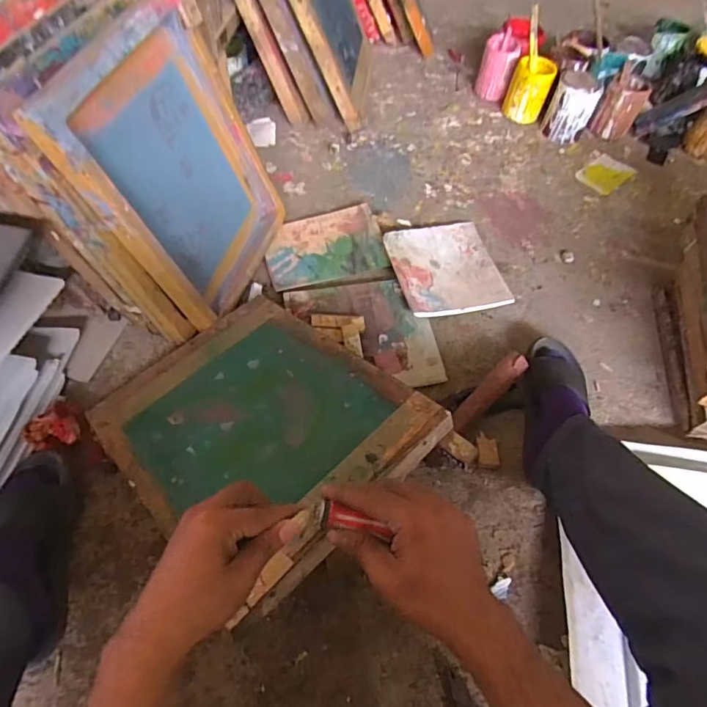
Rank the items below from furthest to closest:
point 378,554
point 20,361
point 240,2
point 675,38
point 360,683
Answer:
point 675,38 > point 240,2 > point 20,361 > point 360,683 > point 378,554

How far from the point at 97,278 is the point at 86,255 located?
57 mm

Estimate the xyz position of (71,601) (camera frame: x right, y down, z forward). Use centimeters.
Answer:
(-39.2, 34.4, 67.9)

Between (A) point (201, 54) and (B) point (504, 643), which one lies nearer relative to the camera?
(B) point (504, 643)

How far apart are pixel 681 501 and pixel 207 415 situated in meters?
0.625

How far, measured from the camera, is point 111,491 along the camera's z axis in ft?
2.450

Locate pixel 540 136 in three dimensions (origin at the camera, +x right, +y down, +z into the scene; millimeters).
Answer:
(481, -557, 1255)

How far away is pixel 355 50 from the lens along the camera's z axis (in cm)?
122.4

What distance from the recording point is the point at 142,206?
0.762m

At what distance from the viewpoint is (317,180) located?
1.154 meters

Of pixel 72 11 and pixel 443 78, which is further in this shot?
pixel 443 78

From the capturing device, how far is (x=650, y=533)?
525 mm

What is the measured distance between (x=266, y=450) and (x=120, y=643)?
0.351 meters

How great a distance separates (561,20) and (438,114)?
0.650 metres

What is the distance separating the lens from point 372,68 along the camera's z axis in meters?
1.395

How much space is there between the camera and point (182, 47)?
763 millimetres

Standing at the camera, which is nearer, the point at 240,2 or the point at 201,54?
the point at 201,54

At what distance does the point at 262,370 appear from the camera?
2.558 ft

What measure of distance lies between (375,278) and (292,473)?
491 mm

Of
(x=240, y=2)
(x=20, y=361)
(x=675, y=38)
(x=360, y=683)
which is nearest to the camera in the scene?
(x=360, y=683)

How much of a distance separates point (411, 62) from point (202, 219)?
0.898 m

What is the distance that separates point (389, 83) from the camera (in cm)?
135.2

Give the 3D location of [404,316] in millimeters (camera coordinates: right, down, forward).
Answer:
(99, -72, 953)
